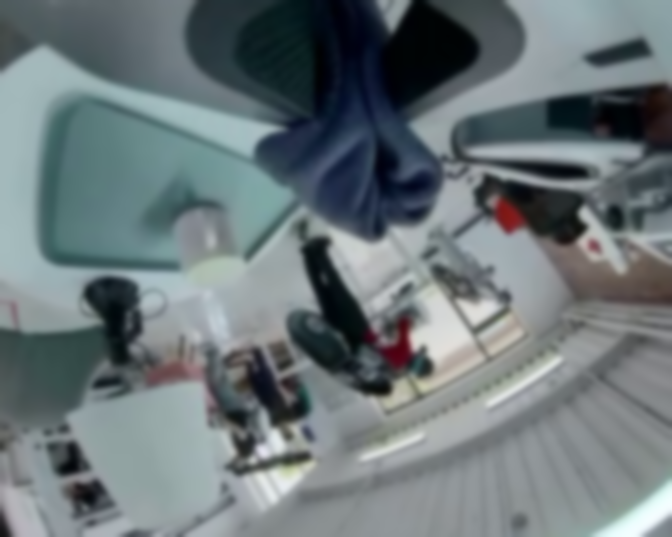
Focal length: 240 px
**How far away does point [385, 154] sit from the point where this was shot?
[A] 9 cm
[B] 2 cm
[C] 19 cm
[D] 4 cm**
A

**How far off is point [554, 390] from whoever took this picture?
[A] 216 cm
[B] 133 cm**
A

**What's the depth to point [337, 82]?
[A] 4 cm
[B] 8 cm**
B

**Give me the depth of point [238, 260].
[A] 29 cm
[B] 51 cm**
A

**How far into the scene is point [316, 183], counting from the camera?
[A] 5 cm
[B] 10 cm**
B

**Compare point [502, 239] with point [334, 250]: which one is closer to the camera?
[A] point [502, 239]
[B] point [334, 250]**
B

